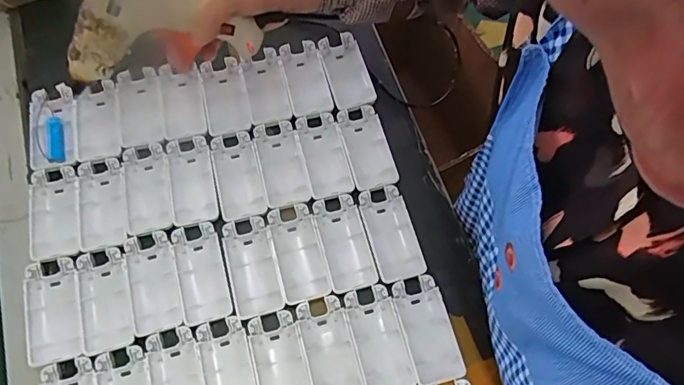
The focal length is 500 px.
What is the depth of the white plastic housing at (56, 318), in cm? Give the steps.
Edges: (36, 263), (45, 365)
True size ≈ 9.5 cm
Size in the image = √((45 - 36)² + (365 - 263)²) = 102 px
Distance from the camera = focal length × true size / size in the image = 500 × 9.5 / 102 = 46.6 cm
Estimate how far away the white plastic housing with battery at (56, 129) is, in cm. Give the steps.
Edges: (58, 84), (60, 166)
True size ≈ 8.7 cm
Size in the image = √((60 - 58)² + (166 - 84)²) = 82 px
Distance from the camera = focal length × true size / size in the image = 500 × 8.7 / 82 = 53.0 cm
